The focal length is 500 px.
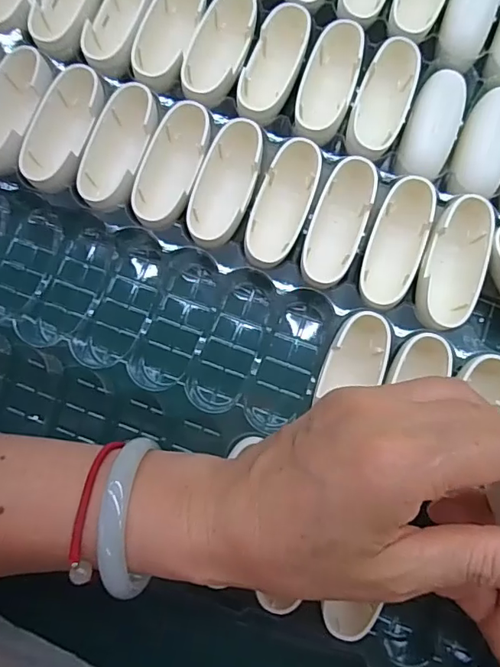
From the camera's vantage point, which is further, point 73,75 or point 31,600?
point 73,75

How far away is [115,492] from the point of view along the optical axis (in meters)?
0.18

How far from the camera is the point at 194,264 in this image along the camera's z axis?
27.9cm

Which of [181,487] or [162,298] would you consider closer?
[181,487]

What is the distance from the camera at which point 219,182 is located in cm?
28.1

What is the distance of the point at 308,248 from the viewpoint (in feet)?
0.82

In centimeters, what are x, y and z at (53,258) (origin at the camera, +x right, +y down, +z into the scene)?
(-10.9, -4.1, 27.9)

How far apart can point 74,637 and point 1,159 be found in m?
0.25

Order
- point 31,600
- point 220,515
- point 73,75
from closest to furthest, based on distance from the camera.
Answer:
1. point 220,515
2. point 31,600
3. point 73,75

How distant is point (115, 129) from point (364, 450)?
0.22 m

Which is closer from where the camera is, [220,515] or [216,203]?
[220,515]

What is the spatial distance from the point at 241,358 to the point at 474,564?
0.15 m

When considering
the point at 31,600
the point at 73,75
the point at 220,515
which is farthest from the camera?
the point at 73,75

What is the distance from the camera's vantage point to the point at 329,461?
16.1 centimetres

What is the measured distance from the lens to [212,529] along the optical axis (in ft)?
0.57

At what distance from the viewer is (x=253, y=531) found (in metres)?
0.17

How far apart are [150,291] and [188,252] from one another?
0.03 meters

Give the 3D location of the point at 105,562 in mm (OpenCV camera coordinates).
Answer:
(-52, 83, 181)

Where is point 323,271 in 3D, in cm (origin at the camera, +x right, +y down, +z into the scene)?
(3.7, -3.1, 25.2)

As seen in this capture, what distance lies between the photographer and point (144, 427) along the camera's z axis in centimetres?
27.0

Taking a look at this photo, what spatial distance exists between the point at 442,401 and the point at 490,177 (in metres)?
0.15

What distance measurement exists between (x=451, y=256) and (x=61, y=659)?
292mm

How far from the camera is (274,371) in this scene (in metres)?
0.27
